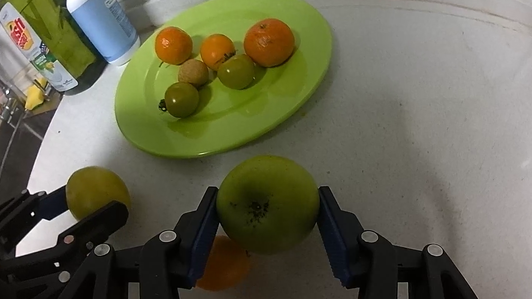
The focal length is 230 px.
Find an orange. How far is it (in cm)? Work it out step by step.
Pixel: (269, 39)
Edges: (251, 59), (287, 25)
Size in pixels = √((287 - 251)² + (59 - 25)²) = 50 px
True size ≈ 4.0 cm
Distance from the camera = focal length · true size / size in pixels = 230 · 4.0 / 50 = 18.4 cm
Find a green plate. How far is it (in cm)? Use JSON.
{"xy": [229, 118], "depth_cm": 17.0}
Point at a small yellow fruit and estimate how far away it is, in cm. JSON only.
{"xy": [93, 187], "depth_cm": 11.8}
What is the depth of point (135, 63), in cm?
23.3
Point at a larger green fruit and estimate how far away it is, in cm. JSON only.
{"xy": [267, 200], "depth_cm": 9.4}
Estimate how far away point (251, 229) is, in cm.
9.2
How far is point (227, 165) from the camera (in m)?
0.16
